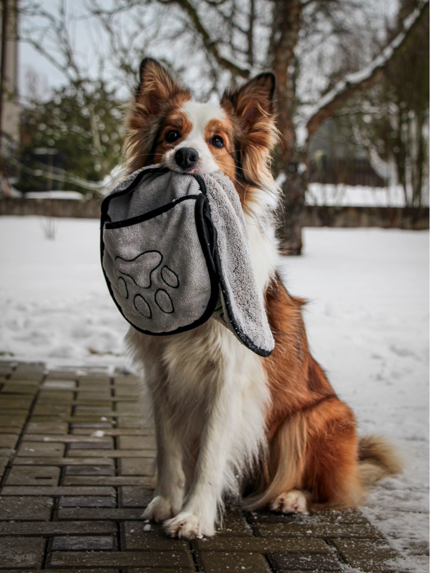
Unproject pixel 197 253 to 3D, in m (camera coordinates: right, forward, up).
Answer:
(-0.06, 2.27, 0.12)

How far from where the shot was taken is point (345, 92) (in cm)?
1064

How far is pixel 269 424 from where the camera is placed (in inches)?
114

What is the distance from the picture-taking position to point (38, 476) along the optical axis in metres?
3.06

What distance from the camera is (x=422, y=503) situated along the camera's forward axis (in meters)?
2.94

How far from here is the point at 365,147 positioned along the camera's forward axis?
60.0 feet

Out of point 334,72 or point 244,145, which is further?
point 334,72

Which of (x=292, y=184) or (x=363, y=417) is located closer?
(x=363, y=417)

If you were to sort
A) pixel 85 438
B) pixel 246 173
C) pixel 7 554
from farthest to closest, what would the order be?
pixel 85 438 → pixel 246 173 → pixel 7 554

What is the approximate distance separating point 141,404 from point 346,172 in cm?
1462

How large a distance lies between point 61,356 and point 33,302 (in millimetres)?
1517

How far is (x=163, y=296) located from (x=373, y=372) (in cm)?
313

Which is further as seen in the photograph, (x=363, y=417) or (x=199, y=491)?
(x=363, y=417)

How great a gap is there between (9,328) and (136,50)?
7.43m

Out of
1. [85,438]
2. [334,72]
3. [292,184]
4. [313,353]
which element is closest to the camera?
[85,438]

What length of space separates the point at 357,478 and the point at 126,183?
1733 mm

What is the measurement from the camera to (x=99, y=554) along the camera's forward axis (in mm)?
2336

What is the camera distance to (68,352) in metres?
5.37

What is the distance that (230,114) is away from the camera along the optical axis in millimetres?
2885

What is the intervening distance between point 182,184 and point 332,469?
4.89ft

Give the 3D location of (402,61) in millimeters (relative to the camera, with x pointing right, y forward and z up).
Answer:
(4825, 16359, 5768)

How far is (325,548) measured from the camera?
8.12ft

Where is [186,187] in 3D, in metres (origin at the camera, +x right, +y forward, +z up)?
(-0.11, 2.35, 0.36)
